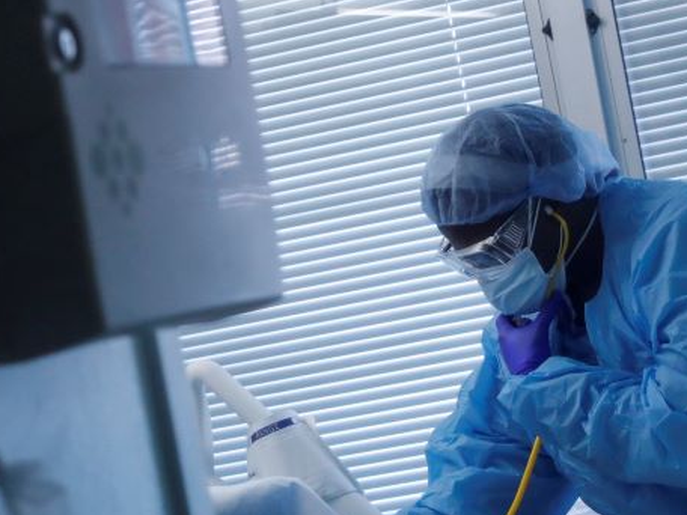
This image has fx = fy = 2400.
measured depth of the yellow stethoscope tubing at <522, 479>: 2940mm.
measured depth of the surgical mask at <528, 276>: 2798mm.
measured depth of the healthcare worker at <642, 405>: 2654mm.
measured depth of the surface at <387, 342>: 3741mm.
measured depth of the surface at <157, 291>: 1597mm.
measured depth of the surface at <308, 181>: 3767mm.
